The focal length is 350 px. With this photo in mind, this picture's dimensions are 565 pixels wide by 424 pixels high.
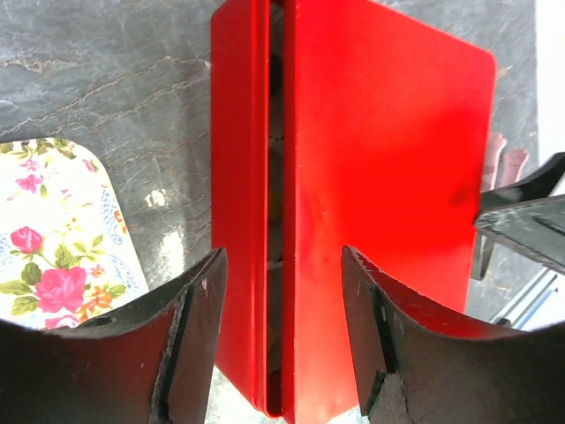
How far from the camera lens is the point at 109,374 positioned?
0.169 ft

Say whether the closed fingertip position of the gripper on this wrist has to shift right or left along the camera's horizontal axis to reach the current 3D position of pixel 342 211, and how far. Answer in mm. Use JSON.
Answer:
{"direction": "right", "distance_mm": 33}

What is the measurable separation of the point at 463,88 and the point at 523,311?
46.0 cm

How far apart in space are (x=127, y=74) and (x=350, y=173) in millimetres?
137

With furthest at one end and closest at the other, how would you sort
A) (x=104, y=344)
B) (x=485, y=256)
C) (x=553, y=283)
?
(x=553, y=283), (x=485, y=256), (x=104, y=344)

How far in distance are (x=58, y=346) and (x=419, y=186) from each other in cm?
23.4

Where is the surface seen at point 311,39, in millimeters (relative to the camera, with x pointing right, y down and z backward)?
(12, -88, -175)

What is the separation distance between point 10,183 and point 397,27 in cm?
22.9

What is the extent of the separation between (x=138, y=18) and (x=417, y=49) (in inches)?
6.73

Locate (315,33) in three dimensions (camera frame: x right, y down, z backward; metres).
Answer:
(0.014, -0.092, -0.176)

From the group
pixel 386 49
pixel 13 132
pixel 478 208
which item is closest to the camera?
pixel 13 132

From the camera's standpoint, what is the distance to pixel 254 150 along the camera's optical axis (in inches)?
6.89

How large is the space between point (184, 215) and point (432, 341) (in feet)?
0.610

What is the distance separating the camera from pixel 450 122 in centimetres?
25.4

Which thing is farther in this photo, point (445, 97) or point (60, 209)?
point (445, 97)

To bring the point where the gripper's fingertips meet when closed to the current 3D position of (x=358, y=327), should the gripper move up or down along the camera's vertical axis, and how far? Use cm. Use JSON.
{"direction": "down", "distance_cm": 1.9}

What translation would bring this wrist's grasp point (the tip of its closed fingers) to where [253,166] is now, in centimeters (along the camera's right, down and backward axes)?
(-1.6, -4.2, -2.7)

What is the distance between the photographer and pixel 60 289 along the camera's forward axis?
18.1 cm

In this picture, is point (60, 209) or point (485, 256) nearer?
point (60, 209)

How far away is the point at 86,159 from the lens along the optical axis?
17.1 centimetres

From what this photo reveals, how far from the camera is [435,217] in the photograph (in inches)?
10.07

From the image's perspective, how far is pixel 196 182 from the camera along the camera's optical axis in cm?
22.2

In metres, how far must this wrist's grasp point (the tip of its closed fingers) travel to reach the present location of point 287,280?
0.041

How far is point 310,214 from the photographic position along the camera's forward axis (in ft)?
0.607

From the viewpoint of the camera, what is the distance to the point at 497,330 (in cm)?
6.1

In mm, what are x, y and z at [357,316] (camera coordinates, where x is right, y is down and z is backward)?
(23, 35, -115)

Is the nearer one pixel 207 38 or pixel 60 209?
pixel 60 209
